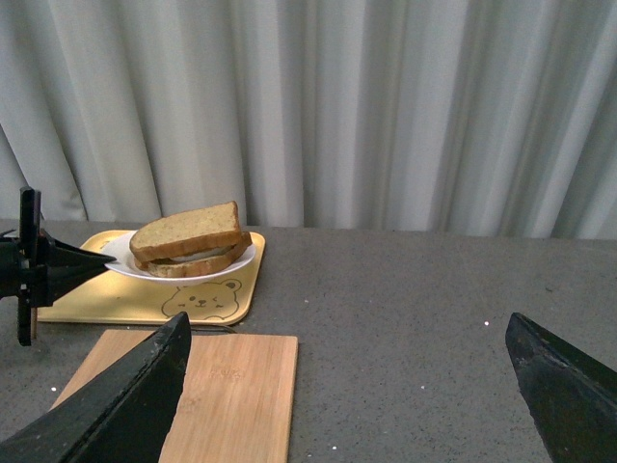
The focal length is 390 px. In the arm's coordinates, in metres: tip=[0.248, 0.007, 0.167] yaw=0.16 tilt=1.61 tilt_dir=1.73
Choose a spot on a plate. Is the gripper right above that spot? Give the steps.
Plate: at (242, 258)
Going straight down, the gripper lands: below the picture
Error right in the picture ≈ -0.108 m
Error up in the picture ≈ 0.374 m
Picture right, in the arm's axes = (cos(yaw), sin(yaw)) = (cos(0.16), sin(0.16)) = (0.987, 0.159)
Picture up, in the arm's axes = (-sin(yaw), cos(yaw)) = (-0.159, 0.987)
Move = error right × picture right + error up × picture up = -0.108 × (0.987, 0.159) + 0.374 × (-0.159, 0.987) = (-0.166, 0.352) m
Goal = tip + move = (0.248, 0.007) + (-0.166, 0.352) = (0.082, 0.359) m
Distance to move = √((-0.166)² + 0.352²) = 0.389 m
Lined up (within 0.02 m)? 0.389 ≥ 0.02, so no
